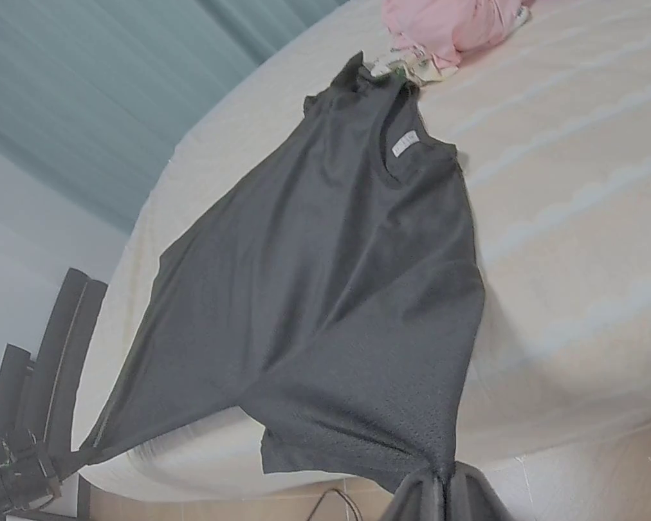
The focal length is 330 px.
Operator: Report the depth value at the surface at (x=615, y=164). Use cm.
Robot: 17.0 centimetres or so.
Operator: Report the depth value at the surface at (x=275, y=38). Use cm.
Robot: 157.5 centimetres or so.
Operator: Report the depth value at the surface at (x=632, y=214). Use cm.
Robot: 14.8 centimetres or so.
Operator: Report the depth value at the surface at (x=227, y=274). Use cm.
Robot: 44.7 centimetres or so.
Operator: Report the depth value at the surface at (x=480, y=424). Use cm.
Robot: 19.2 centimetres or so.
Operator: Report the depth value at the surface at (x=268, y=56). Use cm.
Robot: 165.4 centimetres or so.
